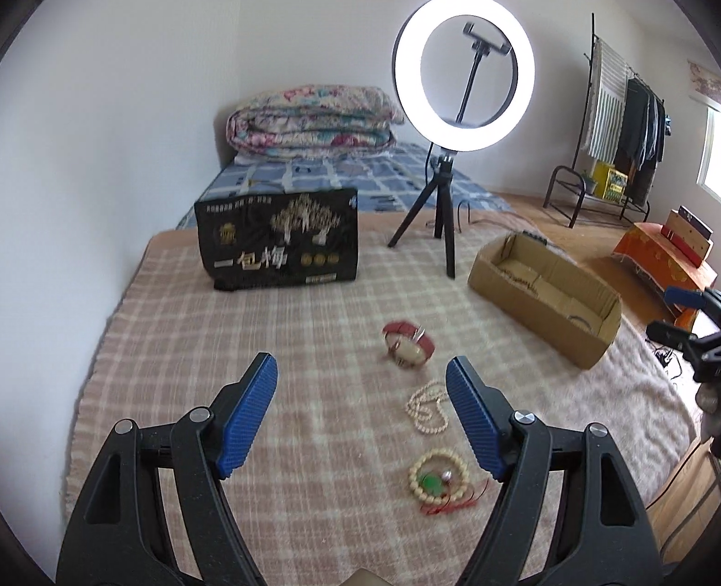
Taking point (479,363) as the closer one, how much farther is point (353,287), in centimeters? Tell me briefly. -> Approximately 11 cm.
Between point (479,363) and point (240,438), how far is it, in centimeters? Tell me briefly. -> Around 32 cm.
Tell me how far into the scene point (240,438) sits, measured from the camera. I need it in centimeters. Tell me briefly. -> Roughly 7 cm from the viewpoint.
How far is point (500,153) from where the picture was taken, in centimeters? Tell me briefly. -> Estimated at 171 cm.
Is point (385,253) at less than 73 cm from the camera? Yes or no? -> Yes.
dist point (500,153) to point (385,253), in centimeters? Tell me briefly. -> Somewhere around 181 cm.
